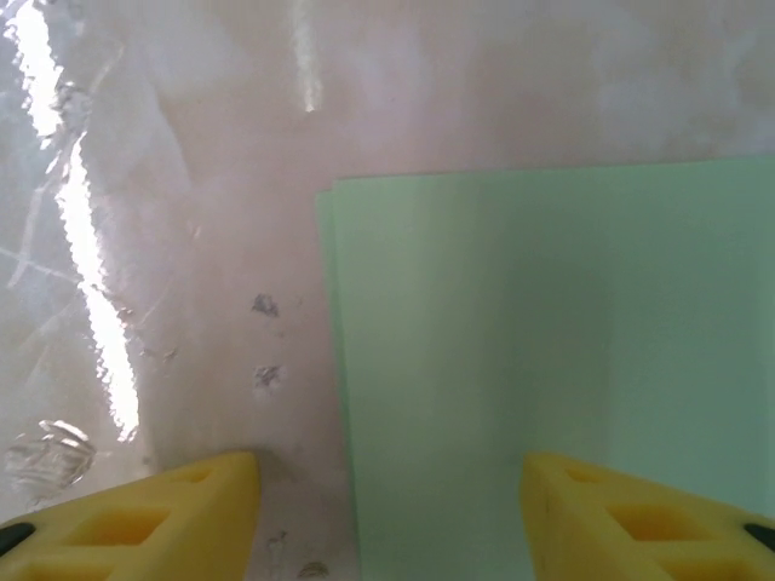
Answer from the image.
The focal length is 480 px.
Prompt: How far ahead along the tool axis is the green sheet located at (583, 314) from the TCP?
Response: 1.5 cm or so.

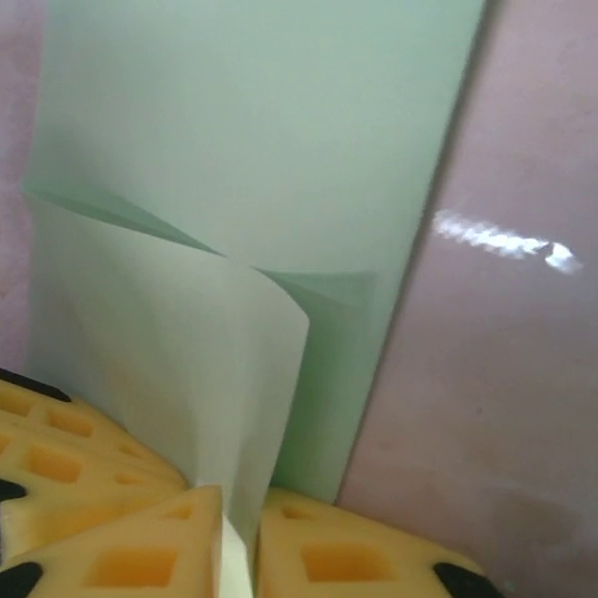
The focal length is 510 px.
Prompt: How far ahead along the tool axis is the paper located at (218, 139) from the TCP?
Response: 2.3 cm or so.

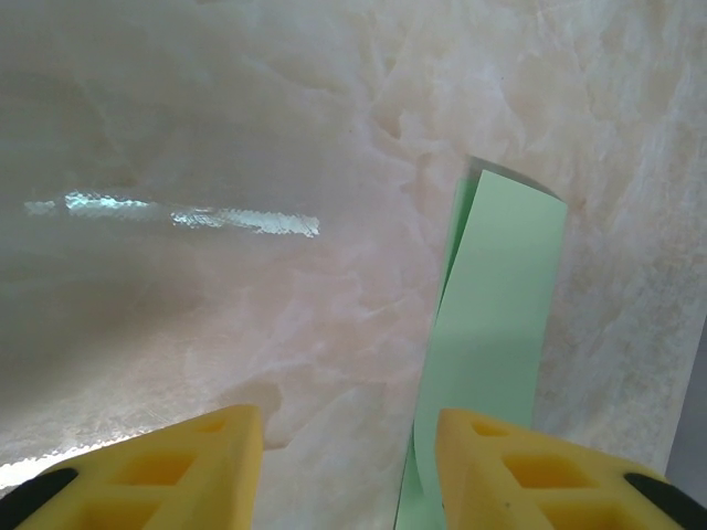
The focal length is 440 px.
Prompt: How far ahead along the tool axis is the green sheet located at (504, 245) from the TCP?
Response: 11.8 cm or so.

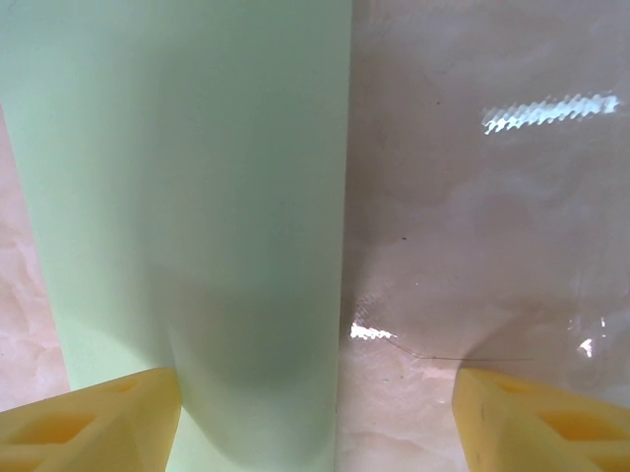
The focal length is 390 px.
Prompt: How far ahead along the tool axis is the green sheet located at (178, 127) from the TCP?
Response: 0.8 cm or so.

